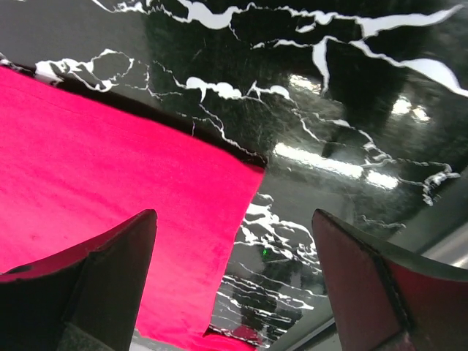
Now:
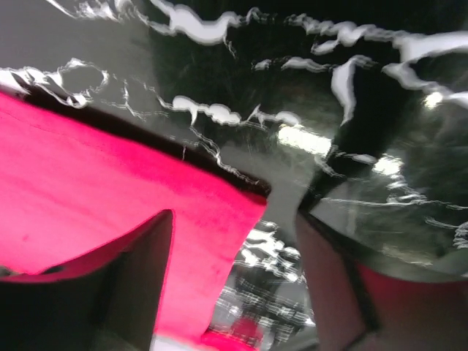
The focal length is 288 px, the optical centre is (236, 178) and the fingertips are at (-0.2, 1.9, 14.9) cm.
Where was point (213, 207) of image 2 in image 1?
[217, 181]
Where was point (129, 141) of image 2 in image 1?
[147, 120]
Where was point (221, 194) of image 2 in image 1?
[225, 167]
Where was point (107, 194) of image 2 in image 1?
[121, 176]
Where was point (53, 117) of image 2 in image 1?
[82, 100]
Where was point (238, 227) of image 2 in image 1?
[238, 201]
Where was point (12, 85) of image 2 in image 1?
[49, 75]
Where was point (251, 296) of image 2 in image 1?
[250, 281]
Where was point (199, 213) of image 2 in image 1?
[204, 188]
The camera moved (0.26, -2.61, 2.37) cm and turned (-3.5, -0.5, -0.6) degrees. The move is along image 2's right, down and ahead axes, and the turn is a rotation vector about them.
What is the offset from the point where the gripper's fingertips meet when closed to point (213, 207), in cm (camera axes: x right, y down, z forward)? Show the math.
Match in image 1: (217, 181)
Lens distortion: small
Without the rotation = (217, 181) rotated by (3.5, 0.5, 0.6) degrees = (220, 163)
Disparity in y = 163 - 207 = -44 px
Pixels from centre = 163 - 178 = -15 px
Depth = (focal length · move down - pixels from centre · move ahead) / disparity = (288 · (-2.61) - (-15) · 2.37) / (-44) = (-751.68 - (-35.55)) / (-44) = -716.13 / (-44) = 16.3 cm
Right of the camera = (x - centre x) · depth / focal length = (213 - 236) · 16.3 / 288 = -1.3 cm
Down from the camera = (y - centre y) · depth / focal length = (207 - 178) · 16.3 / 288 = 1.6 cm
From the fingertips = (right, down, depth) - fingertips = (-1.3, 1.6, 16.3) - (-0.2, 1.9, 14.9) = (-1.1, -0.3, 1.4) cm
Between the fingers? maybe
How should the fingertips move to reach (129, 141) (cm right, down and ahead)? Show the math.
Match in image 1: (147, 120)
Lens distortion: small
Without the rotation = (147, 120) rotated by (3.5, 0.5, 0.6) degrees = (149, 101)
Disparity in y = 101 - 141 = -40 px
Pixels from centre = 101 - 178 = -77 px
Depth = (focal length · move down - pixels from centre · move ahead) / disparity = (288 · (-2.61) - (-77) · 2.37) / (-40) = (-751.68 - (-182.49)) / (-40) = -569.19 / (-40) = 14.2 cm
Right of the camera = (x - centre x) · depth / focal length = (129 - 236) · 14.2 / 288 = -5.3 cm
Down from the camera = (y - centre y) · depth / focal length = (141 - 178) · 14.2 / 288 = -1.8 cm
From the fingertips = (right, down, depth) - fingertips = (-5.3, -1.8, 14.2) - (-0.2, 1.9, 14.9) = (-5.1, -3.7, -0.7) cm
Between the fingers? no
